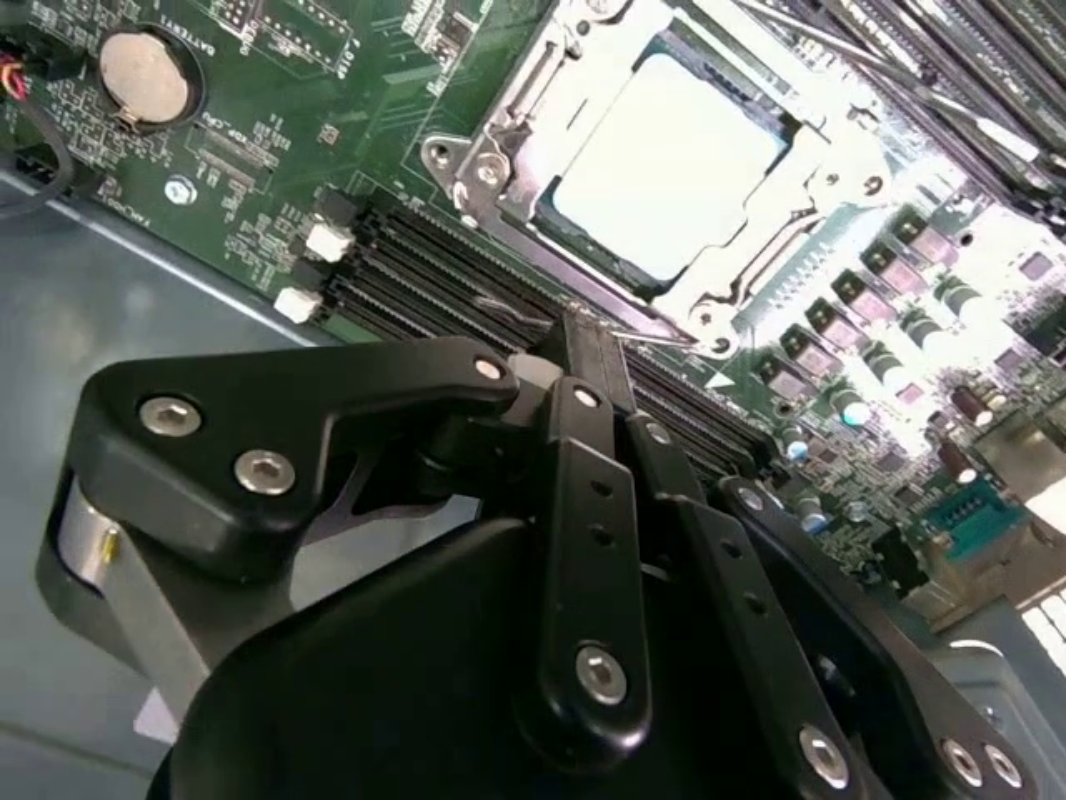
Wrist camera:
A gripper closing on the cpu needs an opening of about 43 mm.
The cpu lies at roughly 158 mm from the camera.
